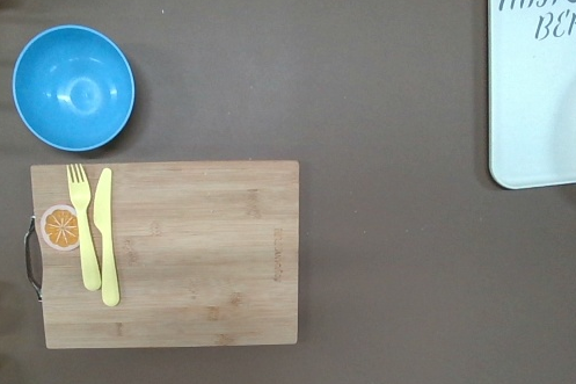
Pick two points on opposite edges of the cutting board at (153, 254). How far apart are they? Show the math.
Physical size ~ 32.0 cm
Edges: (42, 256), (297, 252)
Size in the image = sqrt((297 - 42)**2 + (256 - 252)**2) = 255 px
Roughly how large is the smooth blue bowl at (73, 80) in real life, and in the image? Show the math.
Physical size ~ 13.4 cm
Edges: (73, 26), (73, 150)
Size in the image = 150 - 26 = 124 px
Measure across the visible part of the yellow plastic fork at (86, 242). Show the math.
Physical size ~ 15.6 cm
Edges: (75, 164), (94, 289)
Size in the image = sqrt((94 - 75)**2 + (289 - 164)**2) = 126 px
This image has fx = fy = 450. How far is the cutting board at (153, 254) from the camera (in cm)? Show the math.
Depth = focal length * physical size / size in the image = 450 * 32.0 / 255 = 56.5 cm
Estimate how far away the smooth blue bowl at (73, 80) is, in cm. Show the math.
Depth = focal length * physical size / size in the image = 450 * 13.4 / 124 = 48.6 cm
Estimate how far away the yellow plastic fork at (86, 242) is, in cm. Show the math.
Depth = focal length * physical size / size in the image = 450 * 15.6 / 126 = 55.7 cm
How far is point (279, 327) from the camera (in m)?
0.582
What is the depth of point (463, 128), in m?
0.559
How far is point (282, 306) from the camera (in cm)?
57.8
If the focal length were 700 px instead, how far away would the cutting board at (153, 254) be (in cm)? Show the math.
Depth = focal length * physical size / size in the image = 700 * 32.0 / 255 = 87.8 cm
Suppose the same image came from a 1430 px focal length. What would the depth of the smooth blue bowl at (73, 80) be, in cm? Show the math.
Depth = focal length * physical size / size in the image = 1430 * 13.4 / 124 = 154.5 cm
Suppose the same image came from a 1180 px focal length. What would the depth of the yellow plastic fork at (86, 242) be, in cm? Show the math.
Depth = focal length * physical size / size in the image = 1180 * 15.6 / 126 = 146.1 cm
